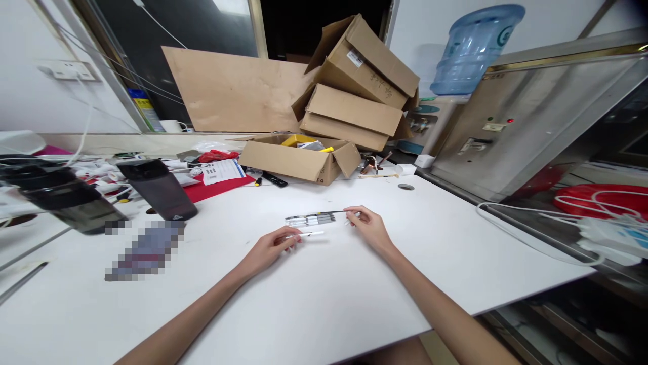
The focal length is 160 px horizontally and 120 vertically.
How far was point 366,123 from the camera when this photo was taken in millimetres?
772

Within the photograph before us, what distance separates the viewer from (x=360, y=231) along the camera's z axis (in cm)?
35.9

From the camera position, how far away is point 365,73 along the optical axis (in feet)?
2.253

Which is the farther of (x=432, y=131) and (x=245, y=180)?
(x=432, y=131)

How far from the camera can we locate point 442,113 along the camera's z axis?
0.832 m

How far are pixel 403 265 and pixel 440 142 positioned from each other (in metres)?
0.877

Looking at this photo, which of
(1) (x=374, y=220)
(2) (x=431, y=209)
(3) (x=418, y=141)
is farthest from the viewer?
(3) (x=418, y=141)

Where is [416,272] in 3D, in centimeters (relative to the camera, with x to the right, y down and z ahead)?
(15.6, 22.2, 28.9)

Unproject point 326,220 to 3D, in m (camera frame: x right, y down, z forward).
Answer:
(-0.015, 0.158, 0.475)

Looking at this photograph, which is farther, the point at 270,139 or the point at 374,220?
the point at 270,139

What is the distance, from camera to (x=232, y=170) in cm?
72.4

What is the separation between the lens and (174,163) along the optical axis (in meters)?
0.670

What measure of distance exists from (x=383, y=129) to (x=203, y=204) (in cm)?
84.7

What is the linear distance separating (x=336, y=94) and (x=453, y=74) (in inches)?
26.00

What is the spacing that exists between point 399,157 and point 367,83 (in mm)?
567

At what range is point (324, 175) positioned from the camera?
648mm

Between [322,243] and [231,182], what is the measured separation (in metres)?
0.500

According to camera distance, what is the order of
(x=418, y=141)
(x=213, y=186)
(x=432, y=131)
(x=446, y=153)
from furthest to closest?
(x=418, y=141) > (x=432, y=131) > (x=446, y=153) > (x=213, y=186)

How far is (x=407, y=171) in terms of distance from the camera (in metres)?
0.811

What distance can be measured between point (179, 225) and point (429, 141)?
3.919 feet

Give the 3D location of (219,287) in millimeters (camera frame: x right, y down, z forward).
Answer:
(-178, 226, 254)

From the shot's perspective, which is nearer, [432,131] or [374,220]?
[374,220]

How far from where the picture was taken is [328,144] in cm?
88.0
